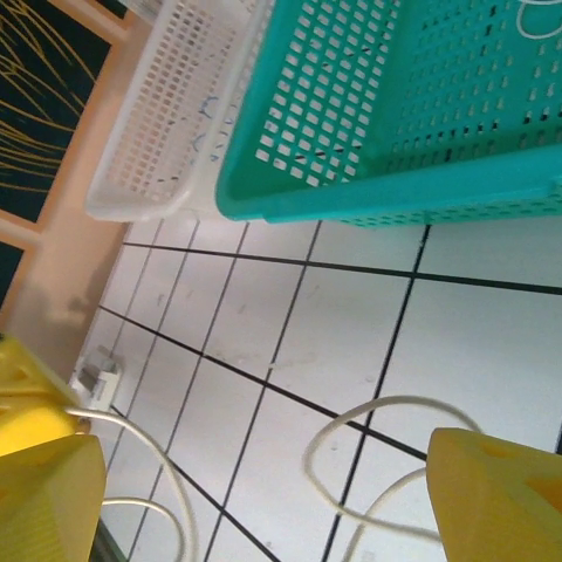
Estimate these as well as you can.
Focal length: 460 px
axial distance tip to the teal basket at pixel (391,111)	0.30 meters
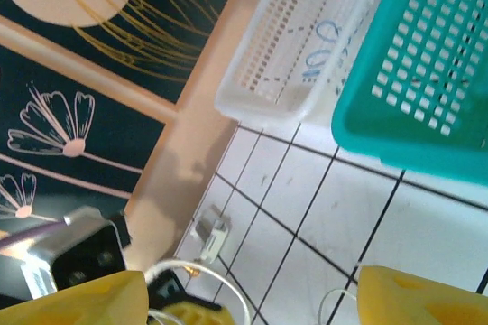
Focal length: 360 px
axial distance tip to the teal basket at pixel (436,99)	0.20 meters
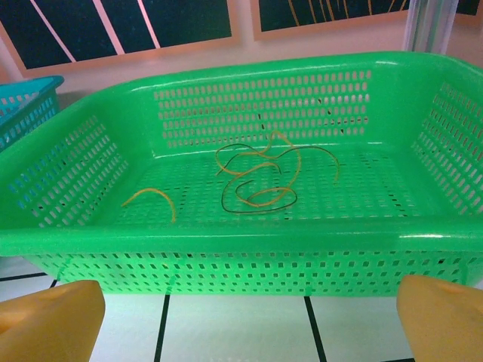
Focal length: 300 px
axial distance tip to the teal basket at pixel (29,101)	0.26 meters
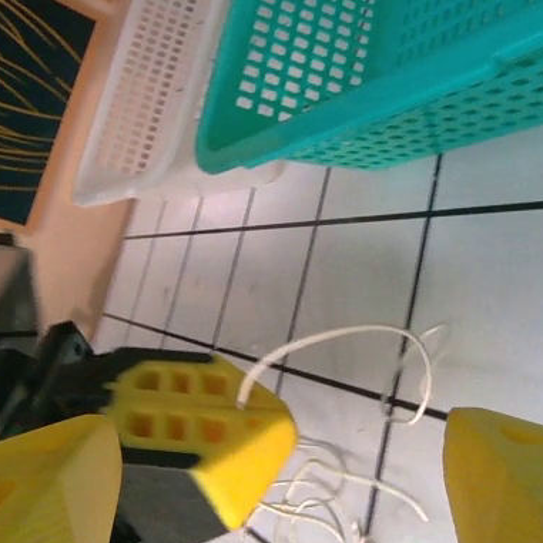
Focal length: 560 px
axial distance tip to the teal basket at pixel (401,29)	0.32 meters
